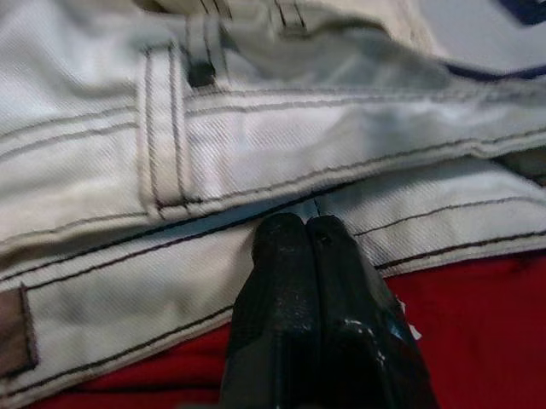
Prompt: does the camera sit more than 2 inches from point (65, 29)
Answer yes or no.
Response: Yes.

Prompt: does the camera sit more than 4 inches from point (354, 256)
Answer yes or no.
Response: No.

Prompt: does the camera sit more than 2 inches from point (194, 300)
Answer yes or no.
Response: Yes.

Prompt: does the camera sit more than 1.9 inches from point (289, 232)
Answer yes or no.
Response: Yes.

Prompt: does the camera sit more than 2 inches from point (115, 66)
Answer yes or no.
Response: Yes.

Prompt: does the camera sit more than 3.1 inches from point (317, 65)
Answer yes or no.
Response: Yes.

